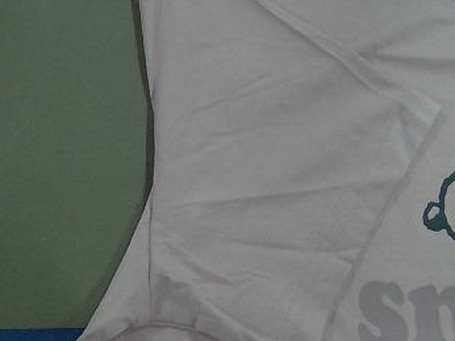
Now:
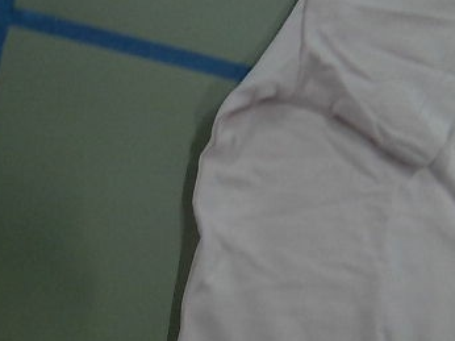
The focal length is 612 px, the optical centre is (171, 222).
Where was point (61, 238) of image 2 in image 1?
out of view
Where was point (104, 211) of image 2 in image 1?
out of view
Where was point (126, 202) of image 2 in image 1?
out of view
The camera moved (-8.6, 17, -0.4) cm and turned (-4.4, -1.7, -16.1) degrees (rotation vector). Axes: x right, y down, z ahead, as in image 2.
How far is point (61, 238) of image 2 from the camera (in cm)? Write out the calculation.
Match in image 1: out of view, so can't triangulate
Depth by eye ≈ 26.1 cm
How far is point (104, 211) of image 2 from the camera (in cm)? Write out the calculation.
Match in image 1: out of view, so can't triangulate
Depth by eye ≈ 26.5 cm
